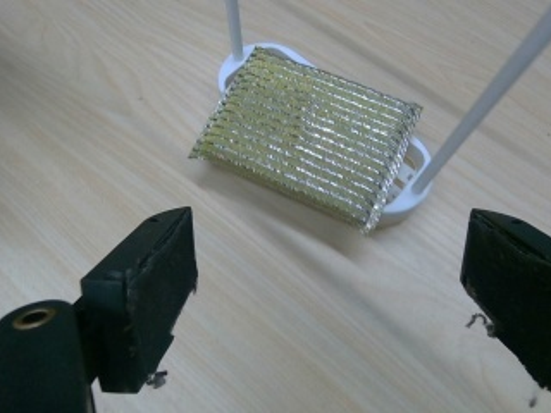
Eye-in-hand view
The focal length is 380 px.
Tell me the distance from the viewpoint to the point at 204,329.
about 227 mm

How far away from the viewer does the sponge @ 310,133 sit?
about 231 mm

How far are the point at 191,393 and the point at 117,121 from each other?
about 197 mm

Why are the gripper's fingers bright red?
The gripper's fingers are not red; they are black.

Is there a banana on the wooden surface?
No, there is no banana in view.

distance the point at 262,236 and the sponge @ 310,133
about 74 mm

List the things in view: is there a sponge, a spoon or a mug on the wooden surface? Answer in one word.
Sponge

